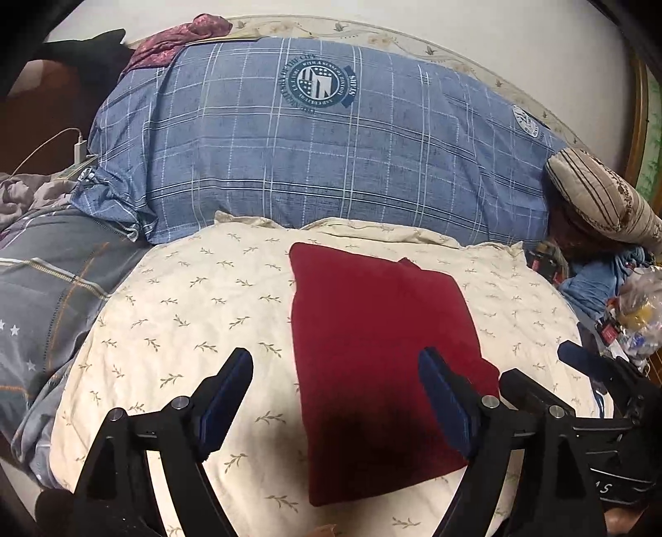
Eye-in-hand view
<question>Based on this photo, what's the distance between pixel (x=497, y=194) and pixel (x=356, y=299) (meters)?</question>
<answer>I get 0.51m.</answer>
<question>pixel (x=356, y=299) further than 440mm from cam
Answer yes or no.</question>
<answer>No.</answer>
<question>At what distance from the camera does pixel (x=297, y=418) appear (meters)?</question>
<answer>Its depth is about 0.20m.</answer>
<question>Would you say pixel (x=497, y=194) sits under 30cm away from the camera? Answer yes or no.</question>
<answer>No.</answer>
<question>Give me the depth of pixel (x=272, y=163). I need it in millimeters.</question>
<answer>Its depth is about 429mm.</answer>
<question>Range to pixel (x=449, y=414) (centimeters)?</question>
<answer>About 8cm from the camera.</answer>
